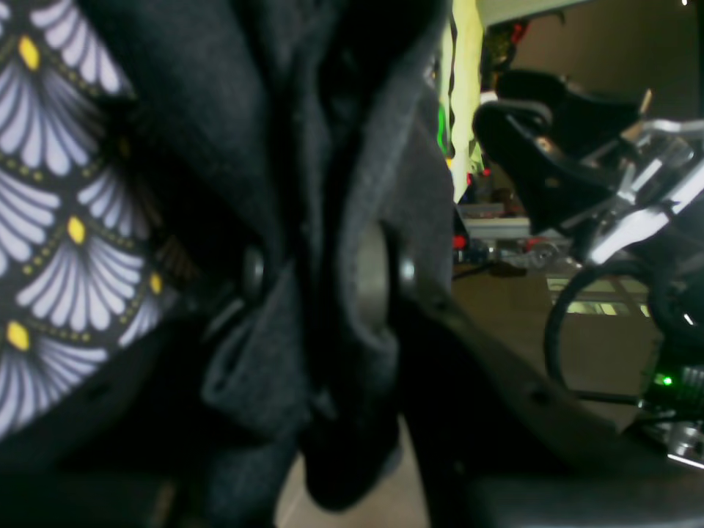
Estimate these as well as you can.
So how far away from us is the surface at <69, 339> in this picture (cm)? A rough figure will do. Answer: It's roughly 8 cm from the lens.
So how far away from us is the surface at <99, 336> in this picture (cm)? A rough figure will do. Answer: It's roughly 9 cm from the lens.
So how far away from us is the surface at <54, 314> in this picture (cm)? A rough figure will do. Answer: It's roughly 8 cm from the lens.
